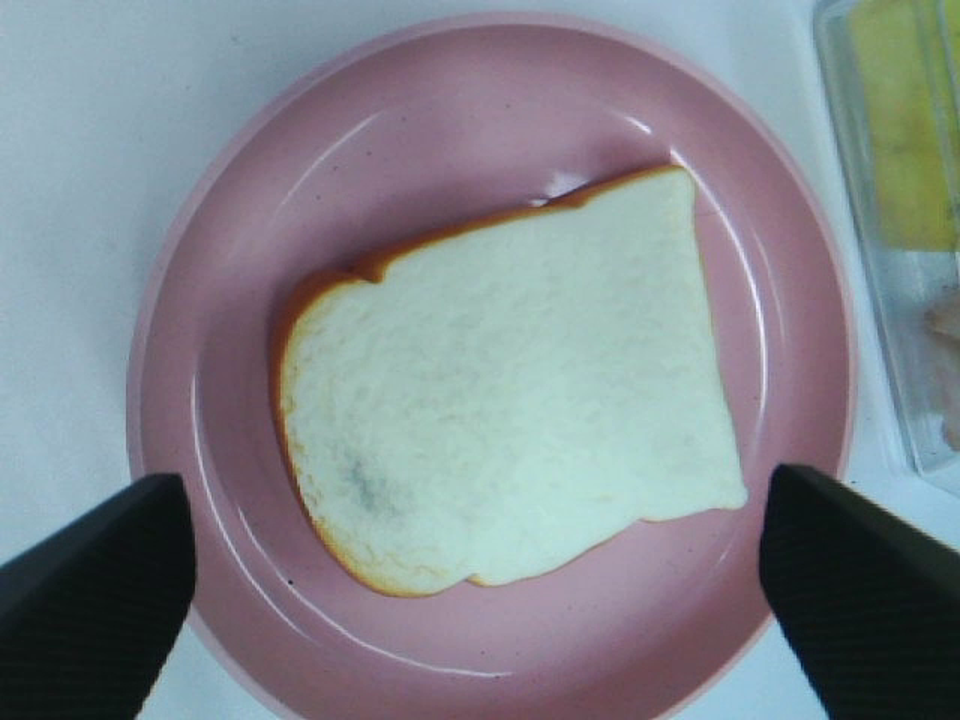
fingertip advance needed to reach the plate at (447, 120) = 4.7 inches
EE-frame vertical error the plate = 2.1 inches up
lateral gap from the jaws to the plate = 0.3 inches to the left
